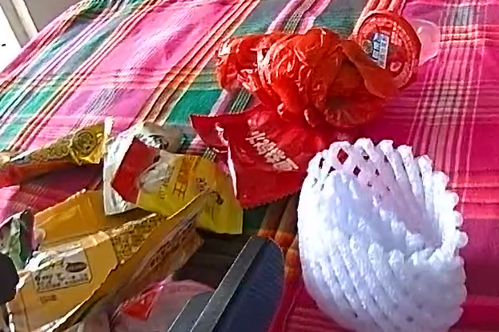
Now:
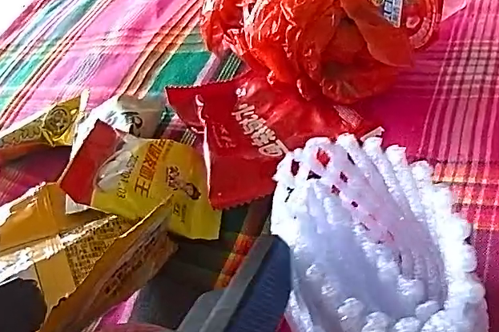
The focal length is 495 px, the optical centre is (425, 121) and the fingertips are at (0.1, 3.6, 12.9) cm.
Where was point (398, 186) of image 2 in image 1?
[404, 173]
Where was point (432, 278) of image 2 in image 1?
[427, 242]
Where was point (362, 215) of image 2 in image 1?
[376, 194]
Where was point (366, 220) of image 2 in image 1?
[379, 198]
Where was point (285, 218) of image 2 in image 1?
[311, 202]
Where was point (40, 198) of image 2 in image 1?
[82, 202]
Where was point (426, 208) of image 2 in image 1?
[426, 188]
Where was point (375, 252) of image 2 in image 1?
[388, 218]
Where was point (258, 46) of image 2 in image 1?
[274, 81]
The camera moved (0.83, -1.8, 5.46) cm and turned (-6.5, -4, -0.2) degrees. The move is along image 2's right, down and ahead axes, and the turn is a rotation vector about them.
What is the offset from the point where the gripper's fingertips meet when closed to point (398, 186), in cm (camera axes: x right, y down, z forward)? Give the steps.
Match in image 1: (404, 173)
Lens distortion: small
With the camera's turn undone = (404, 173) rotated by (6.5, 4, 0.2) degrees = (439, 117)
Shift in y = 117 - 186 = -69 px
Pixels from centre = 117 - 121 = -4 px
Depth = (focal length * move down - pixels from centre * move ahead) / shift = (495 * (-1.8) - (-4) * 5.46) / (-69) = (-891 - (-21.84)) / (-69) = -869.16 / (-69) = 12.6 cm
Right of the camera = (x - centre x) * depth / focal length = (398 - 425) * 12.6 / 495 = -0.7 cm
Down from the camera = (y - centre y) * depth / focal length = (186 - 121) * 12.6 / 495 = 1.7 cm
Offset = (right, down, depth) - fingertips = (-0.7, 1.7, 12.6) - (0.1, 3.6, 12.9) = (-0.8, -1.9, -0.3) cm
Between the fingers? no
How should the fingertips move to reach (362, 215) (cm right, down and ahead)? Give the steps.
Match in image 1: (376, 194)
Lens distortion: small
With the camera's turn undone = (376, 194) rotated by (6.5, 4, 0.2) degrees = (411, 137)
Shift in y = 137 - 215 = -78 px
Pixels from centre = 137 - 121 = 16 px
Depth = (focal length * move down - pixels from centre * move ahead) / shift = (495 * (-1.8) - 16 * 5.46) / (-78) = (-891 - 87.36) / (-78) = -978.36 / (-78) = 12.5 cm
Right of the camera = (x - centre x) * depth / focal length = (362 - 425) * 12.5 / 495 = -1.6 cm
Down from the camera = (y - centre y) * depth / focal length = (215 - 121) * 12.5 / 495 = 2.4 cm
Offset = (right, down, depth) - fingertips = (-1.6, 2.4, 12.5) - (0.1, 3.6, 12.9) = (-1.7, -1.2, -0.4) cm
Between the fingers? maybe
